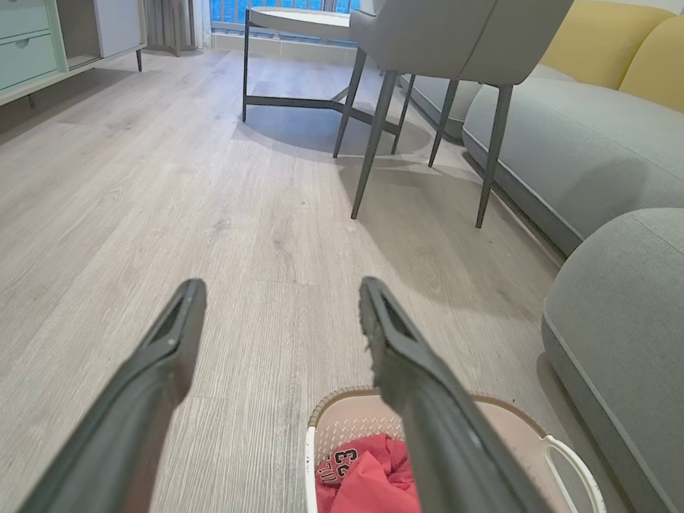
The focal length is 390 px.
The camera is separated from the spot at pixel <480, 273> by 103.1 cm.
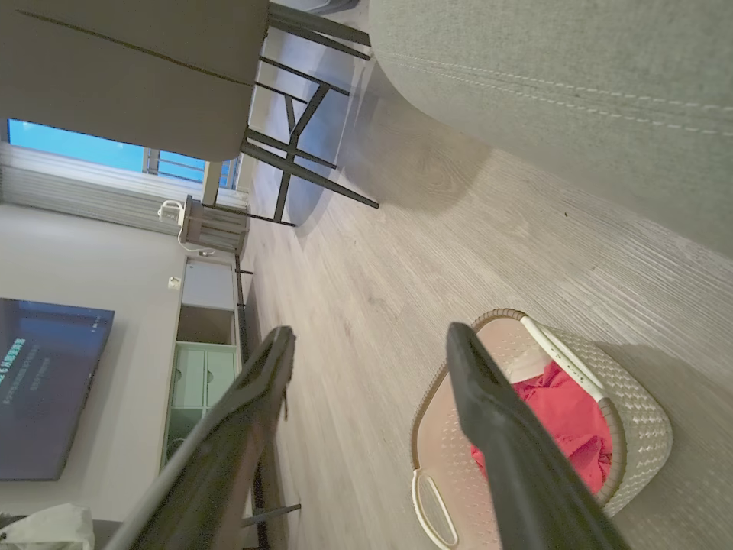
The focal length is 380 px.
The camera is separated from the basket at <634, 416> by 32.5 cm.
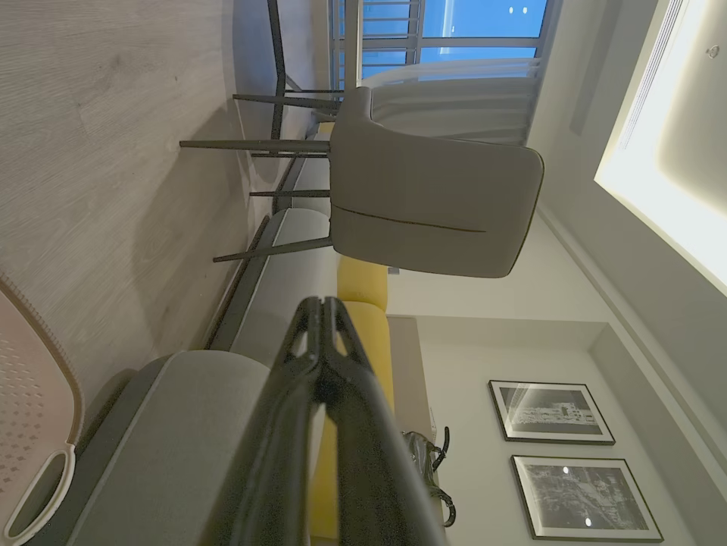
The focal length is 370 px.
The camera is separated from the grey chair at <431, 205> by 99.1 cm.
